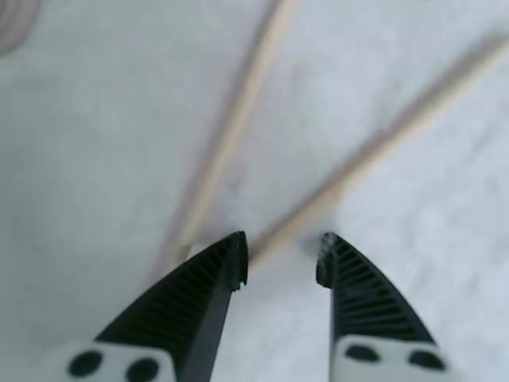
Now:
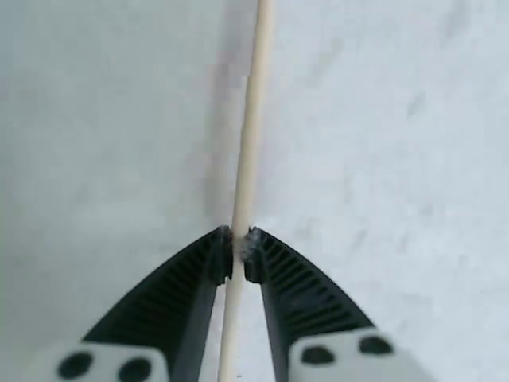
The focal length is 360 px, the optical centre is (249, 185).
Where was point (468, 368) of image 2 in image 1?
out of view
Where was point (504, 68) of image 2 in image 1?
out of view
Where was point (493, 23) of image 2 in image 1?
out of view
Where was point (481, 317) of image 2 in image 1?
out of view
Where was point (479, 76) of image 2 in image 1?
out of view
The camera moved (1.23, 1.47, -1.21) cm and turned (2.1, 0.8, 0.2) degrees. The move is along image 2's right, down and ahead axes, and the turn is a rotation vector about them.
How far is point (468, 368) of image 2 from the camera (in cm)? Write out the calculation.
In image 1: out of view, so can't triangulate
Depth by eye: about 21.1 cm
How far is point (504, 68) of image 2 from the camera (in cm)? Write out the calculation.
In image 1: out of view, so can't triangulate
Depth by eye: about 16.4 cm
